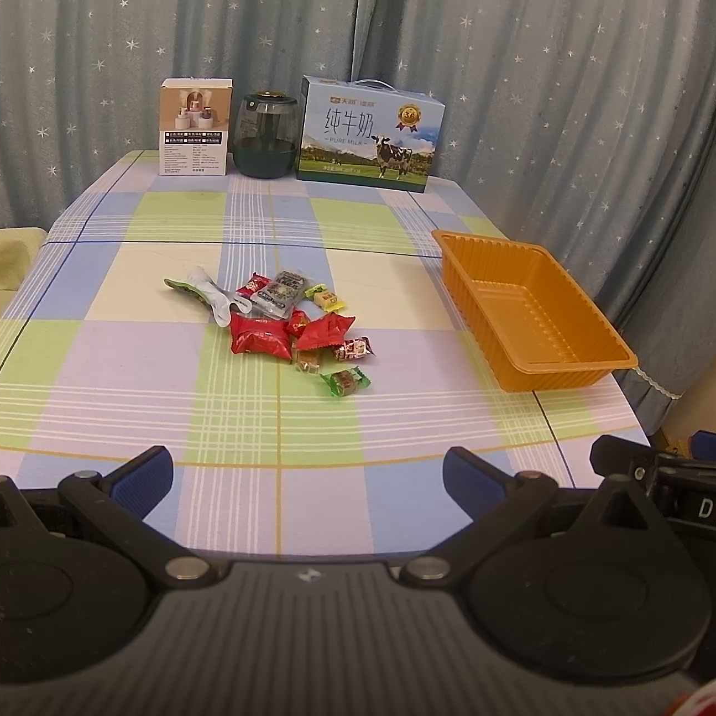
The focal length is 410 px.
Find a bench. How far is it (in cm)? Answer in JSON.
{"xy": [231, 497], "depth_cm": 30.1}
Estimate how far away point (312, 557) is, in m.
0.275
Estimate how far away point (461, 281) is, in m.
0.491
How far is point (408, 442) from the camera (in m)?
0.361
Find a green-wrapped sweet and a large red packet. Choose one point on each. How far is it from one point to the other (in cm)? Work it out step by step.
Green-wrapped sweet: pixel (344, 381), depth ≈ 38.6 cm
Large red packet: pixel (260, 336), depth ≈ 40.0 cm
Difference across the image ≈ 9.1 cm
Depth difference = 40.0 − 38.6 = 1.4 cm
Straight-line distance = √(difference across the image² + depth difference²) = √(9.1² + 1.4²) = 9.2 cm
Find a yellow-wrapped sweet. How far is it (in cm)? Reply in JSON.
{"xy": [326, 298], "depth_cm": 48.3}
